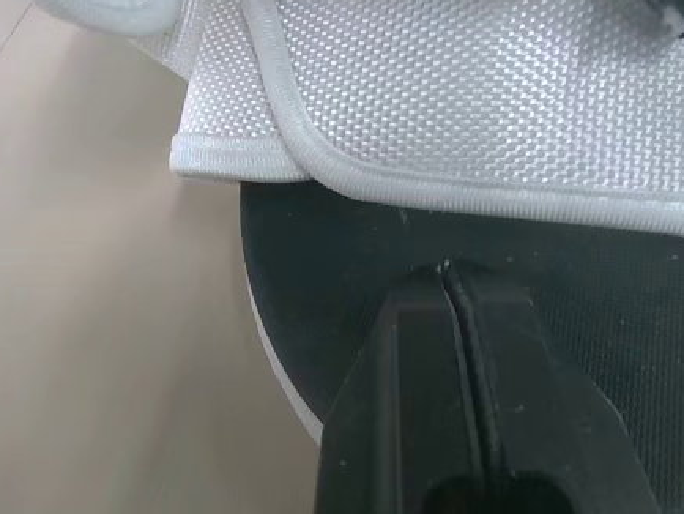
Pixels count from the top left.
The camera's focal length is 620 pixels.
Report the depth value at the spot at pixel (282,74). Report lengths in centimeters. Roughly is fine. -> 11 cm from the camera.
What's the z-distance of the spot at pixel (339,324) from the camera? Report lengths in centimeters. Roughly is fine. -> Close to 10 cm.
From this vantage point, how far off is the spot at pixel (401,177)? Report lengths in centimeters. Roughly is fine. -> Depth: 10 cm.
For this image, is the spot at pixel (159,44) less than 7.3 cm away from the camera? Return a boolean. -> false
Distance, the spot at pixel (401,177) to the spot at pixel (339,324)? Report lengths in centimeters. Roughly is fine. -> They're about 3 cm apart.
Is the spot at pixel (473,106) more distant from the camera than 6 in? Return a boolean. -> false
